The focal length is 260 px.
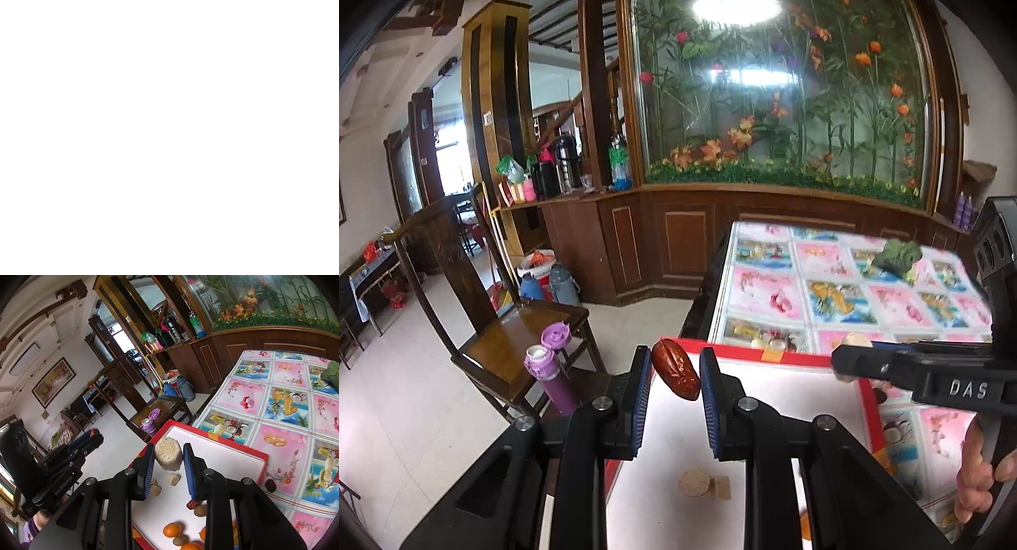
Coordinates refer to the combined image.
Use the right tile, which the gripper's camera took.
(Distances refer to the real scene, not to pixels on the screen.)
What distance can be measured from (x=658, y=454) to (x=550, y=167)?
5.206ft

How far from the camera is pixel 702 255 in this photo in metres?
1.490

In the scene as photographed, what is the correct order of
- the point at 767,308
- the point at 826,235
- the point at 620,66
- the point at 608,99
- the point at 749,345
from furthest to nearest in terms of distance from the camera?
the point at 608,99 → the point at 620,66 → the point at 826,235 → the point at 767,308 → the point at 749,345

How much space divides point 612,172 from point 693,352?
1284 millimetres

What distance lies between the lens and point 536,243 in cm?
182.2

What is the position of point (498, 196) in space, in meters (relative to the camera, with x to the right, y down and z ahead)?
(-1.215, -0.621, 1.425)

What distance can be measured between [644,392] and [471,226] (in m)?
3.820

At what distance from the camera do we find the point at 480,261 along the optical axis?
99.53 inches

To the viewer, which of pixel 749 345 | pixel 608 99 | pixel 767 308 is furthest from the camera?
pixel 608 99

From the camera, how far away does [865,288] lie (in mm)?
421

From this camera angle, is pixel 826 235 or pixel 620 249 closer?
pixel 826 235

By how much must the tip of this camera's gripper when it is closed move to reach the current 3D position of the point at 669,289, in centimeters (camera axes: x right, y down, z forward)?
(-3.7, -1.3, 151.7)

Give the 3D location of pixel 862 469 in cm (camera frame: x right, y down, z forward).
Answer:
(4.9, 4.8, 4.2)

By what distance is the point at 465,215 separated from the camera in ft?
8.554

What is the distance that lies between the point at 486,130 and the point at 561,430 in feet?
6.797

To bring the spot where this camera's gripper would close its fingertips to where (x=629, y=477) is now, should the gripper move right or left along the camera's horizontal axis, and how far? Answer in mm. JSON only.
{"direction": "left", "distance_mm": 41}

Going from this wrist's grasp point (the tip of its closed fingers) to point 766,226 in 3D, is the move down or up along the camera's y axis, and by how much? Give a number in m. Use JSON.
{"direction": "up", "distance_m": 0.195}

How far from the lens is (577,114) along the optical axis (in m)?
1.316

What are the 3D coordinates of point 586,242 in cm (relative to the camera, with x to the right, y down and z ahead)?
(-52.2, -25.3, 146.1)

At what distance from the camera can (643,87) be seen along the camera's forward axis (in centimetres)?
110.5

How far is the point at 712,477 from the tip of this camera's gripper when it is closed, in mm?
136

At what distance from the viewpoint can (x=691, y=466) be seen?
19.6cm

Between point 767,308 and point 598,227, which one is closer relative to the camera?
point 767,308

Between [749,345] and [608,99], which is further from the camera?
[608,99]

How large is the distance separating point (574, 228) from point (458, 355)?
3.194 ft

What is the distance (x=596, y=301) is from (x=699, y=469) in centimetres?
160.4

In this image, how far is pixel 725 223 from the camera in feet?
4.420
